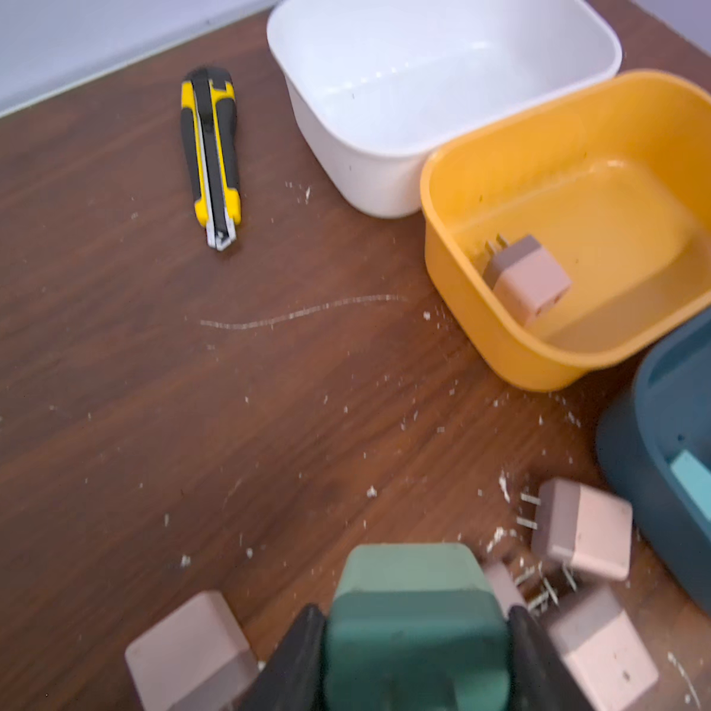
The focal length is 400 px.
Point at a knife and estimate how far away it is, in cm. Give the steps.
Position in the image: (210, 153)
Endpoints: (185, 159), (237, 157)
Span in the image = sqrt((237 - 185)^2 + (159 - 157)^2) = 52 px
Physical span ≈ 3.7 cm
Distance from the camera = focal length * physical span / span in the image = 400 * 3.7 / 52 = 28.5 cm
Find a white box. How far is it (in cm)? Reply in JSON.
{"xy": [332, 142], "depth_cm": 26.6}
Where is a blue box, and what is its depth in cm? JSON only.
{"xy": [633, 429], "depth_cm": 20.1}
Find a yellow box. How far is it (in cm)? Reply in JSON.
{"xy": [462, 202], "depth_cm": 29.1}
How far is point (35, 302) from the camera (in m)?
0.255
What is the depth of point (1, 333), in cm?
24.5
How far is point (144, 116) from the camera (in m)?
0.320
